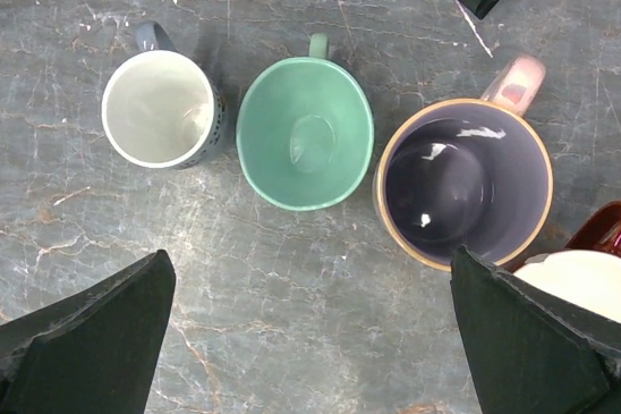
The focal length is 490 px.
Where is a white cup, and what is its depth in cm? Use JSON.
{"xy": [163, 109], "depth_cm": 33.3}
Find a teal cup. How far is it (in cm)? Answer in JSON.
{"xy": [303, 131], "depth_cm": 36.1}
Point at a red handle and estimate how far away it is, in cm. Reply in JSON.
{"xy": [613, 233], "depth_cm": 28.2}
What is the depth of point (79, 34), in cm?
38.0
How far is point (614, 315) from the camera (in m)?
0.307
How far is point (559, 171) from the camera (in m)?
0.351
